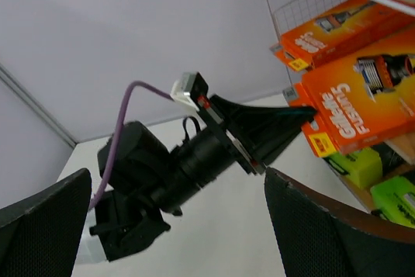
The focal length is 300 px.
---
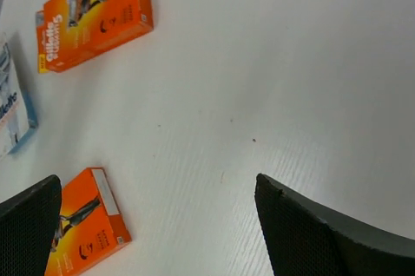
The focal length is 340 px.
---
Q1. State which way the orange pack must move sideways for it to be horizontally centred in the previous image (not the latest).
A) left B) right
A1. A

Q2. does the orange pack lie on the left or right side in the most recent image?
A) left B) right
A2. A

